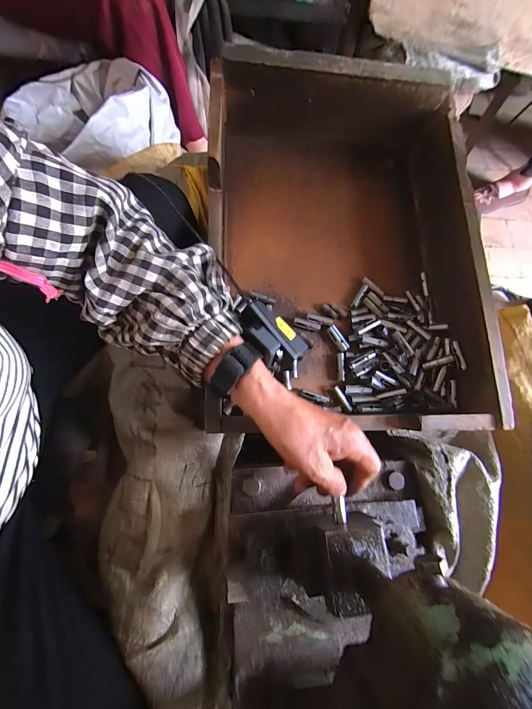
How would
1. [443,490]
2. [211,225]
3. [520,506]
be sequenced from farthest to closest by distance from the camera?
[520,506], [211,225], [443,490]

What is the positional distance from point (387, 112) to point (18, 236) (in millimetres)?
485

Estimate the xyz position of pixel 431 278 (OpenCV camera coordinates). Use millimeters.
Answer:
(250, -115, 442)

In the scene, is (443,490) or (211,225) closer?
(443,490)

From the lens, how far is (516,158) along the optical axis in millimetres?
1162

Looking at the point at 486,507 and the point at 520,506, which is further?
the point at 520,506

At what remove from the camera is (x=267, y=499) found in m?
0.32

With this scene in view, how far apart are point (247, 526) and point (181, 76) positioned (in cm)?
91.9

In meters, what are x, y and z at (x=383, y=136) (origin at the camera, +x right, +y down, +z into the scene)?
(0.183, -0.337, 0.451)

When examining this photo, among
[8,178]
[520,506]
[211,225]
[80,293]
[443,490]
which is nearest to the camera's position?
[8,178]

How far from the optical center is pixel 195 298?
10.01 inches

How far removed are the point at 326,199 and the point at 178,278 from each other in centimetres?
33.1

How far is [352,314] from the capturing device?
0.41 m

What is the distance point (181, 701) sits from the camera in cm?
27.5

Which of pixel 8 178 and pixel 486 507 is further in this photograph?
pixel 486 507

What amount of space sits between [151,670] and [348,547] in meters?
0.23

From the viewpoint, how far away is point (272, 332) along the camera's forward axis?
276mm

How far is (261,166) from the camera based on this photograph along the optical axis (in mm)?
465

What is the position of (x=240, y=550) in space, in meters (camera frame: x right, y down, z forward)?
(-0.024, 0.191, 0.292)

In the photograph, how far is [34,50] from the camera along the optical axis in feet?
2.38

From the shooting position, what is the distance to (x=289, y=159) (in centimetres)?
47.2

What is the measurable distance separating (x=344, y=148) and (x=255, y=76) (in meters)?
0.18

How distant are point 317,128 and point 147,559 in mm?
606
